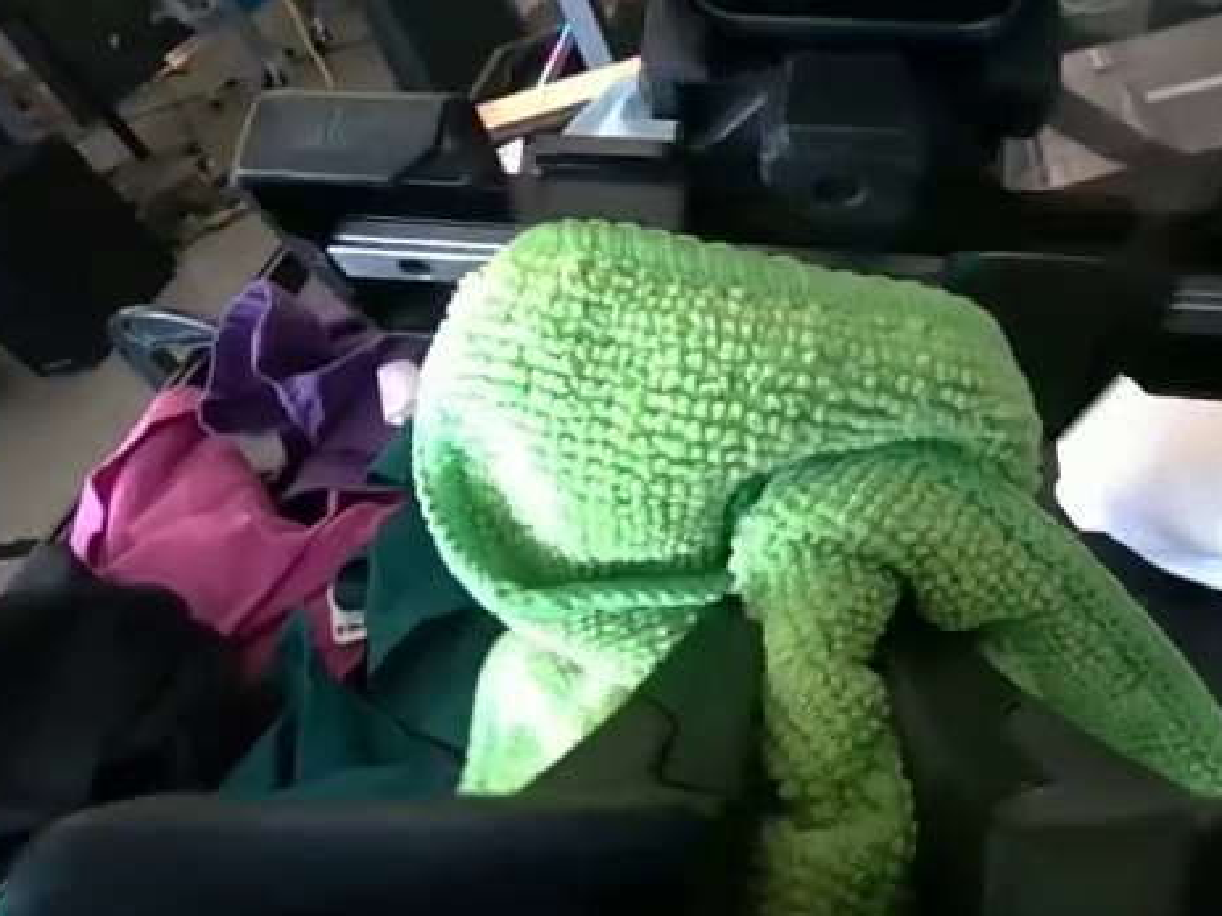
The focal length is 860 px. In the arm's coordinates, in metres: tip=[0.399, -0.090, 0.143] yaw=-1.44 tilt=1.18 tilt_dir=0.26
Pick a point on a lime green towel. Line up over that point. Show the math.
Lime green towel: at (721, 421)
Spot straight below the gripper: (811, 629)
Gap right in the picture ≈ -0.001 m
Gap up in the picture ≈ 0.002 m
Picture right, in the arm's axes = (cos(yaw), sin(yaw)) = (cos(-1.44), sin(-1.44)) = (0.130, -0.991)
Picture up, in the arm's axes = (-sin(yaw), cos(yaw)) = (0.991, 0.130)
Move = gap right · picture right + gap up · picture up = -0.001 · (0.130, -0.991) + 0.002 · (0.991, 0.130) = (0.002, 0.001) m
Goal = tip + move = (0.399, -0.090) + (0.002, 0.001) = (0.401, -0.089) m
Length of the move = √(0.002² + 0.001²) = 0.002 m
Lined up to begin with (within 0.02 m)? 0.002 < 0.02, so yes
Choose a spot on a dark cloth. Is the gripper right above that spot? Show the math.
Dark cloth: at (72, 700)
Spot straight below the gripper: (811, 629)
Gap right in the picture ≈ -0.258 m
Gap up in the picture ≈ 0.082 m (as if seen from straight overhead; perspective puts the point's pixel below the landing spot)
Picture right, in the arm's axes = (cos(yaw), sin(yaw)) = (cos(-1.44), sin(-1.44)) = (0.130, -0.991)
Picture up, in the arm's axes = (-sin(yaw), cos(yaw)) = (0.991, 0.130)
Move = gap right · picture right + gap up · picture up = -0.258 · (0.130, -0.991) + 0.082 · (0.991, 0.130) = (0.048, 0.266) m
Goal = tip + move = (0.399, -0.090) + (0.048, 0.266) = (0.447, 0.176) m
Length of the move = √(0.048² + 0.266²) = 0.270 m
Lined up (within 0.02 m)? 0.270 ≥ 0.02, so no
